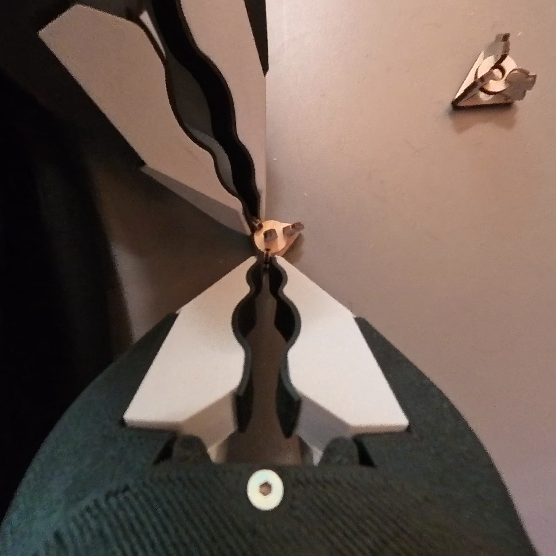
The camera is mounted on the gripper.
What's the camera depth reading for the surface at column 424, row 41 in m? Roughly is fine.
=> 0.16
For my depth test, please say which of the surface at column 248, row 238 and the surface at column 271, row 485 is the farther object.
=> surface at column 248, row 238
What's the length of the vector from the surface at column 531, row 212 to the surface at column 424, row 41 in m? Roughly is fine.
=> 0.10
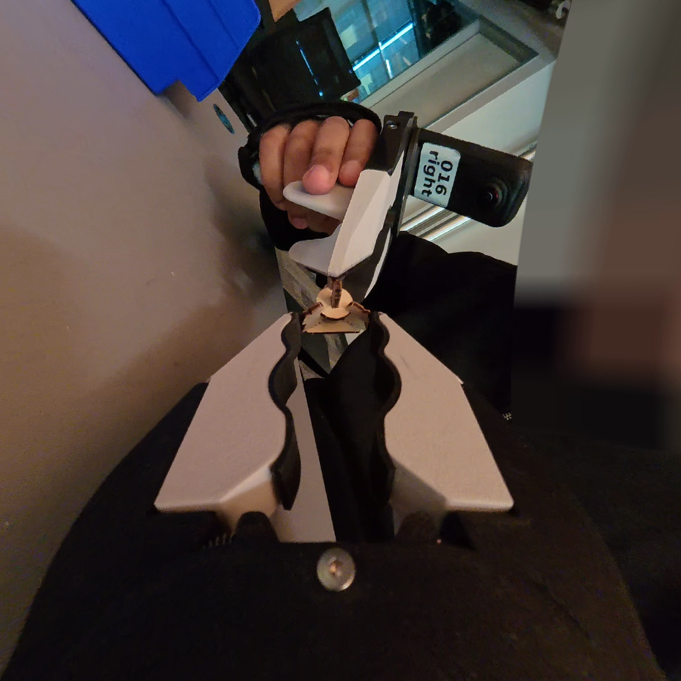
What's the camera depth reading for the surface at column 312, row 108 in m? Roughly is fine.
=> 0.21
For my depth test, please say which of the surface at column 123, row 224 and the surface at column 451, row 427 is the farther object.
=> surface at column 123, row 224
What's the length of the vector from the surface at column 289, row 523 to the surface at column 312, row 108 in m? Roughly is fine.
=> 0.26
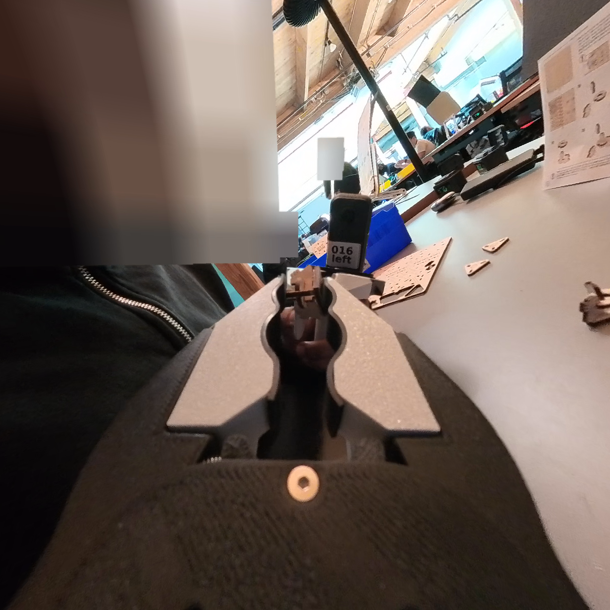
What's the camera depth reading for the surface at column 272, row 524 in m? Roughly is fine.
=> 0.05
For my depth test, please say which of the surface at column 202, row 289 and the surface at column 393, row 113 is the farther object.
=> surface at column 393, row 113
What's the length of the vector from the surface at column 549, row 187 to the surface at column 191, row 346 in m? Roughly is fine.
=> 0.52
